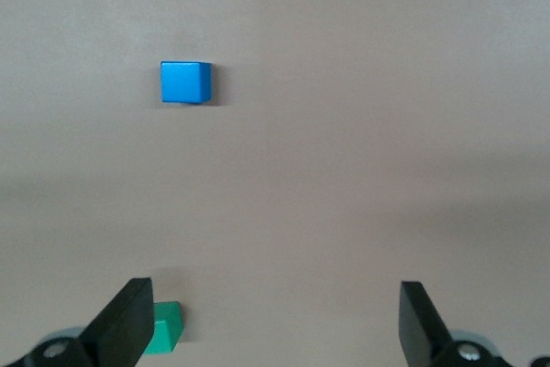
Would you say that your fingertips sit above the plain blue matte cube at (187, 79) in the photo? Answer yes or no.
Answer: No.
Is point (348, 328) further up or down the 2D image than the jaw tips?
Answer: Down.
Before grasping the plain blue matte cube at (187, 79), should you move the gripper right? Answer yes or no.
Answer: no
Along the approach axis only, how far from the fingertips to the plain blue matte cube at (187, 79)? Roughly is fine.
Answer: 36 centimeters forward.
